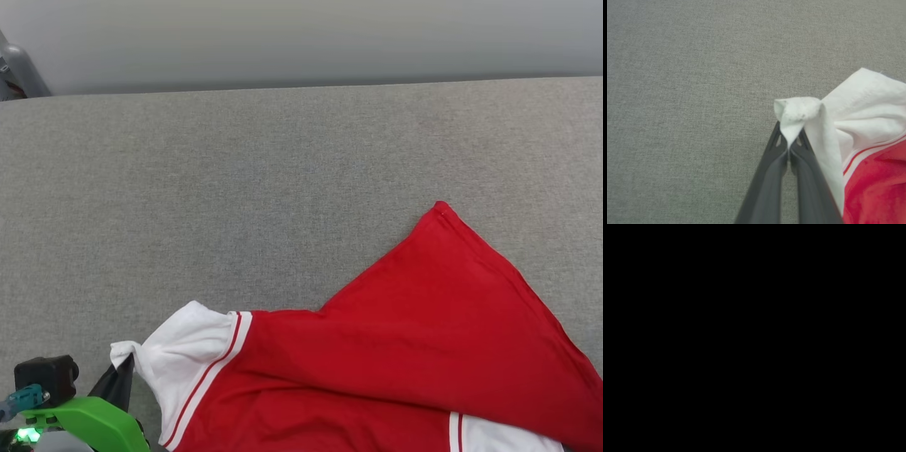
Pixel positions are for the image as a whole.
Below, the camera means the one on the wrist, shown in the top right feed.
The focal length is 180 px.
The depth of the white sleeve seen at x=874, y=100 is 121 millimetres.
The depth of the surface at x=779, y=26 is 226 millimetres.
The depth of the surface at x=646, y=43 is 209 millimetres.
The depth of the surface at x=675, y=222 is 140 millimetres.
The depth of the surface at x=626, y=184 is 149 millimetres.
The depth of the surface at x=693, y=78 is 187 millimetres.
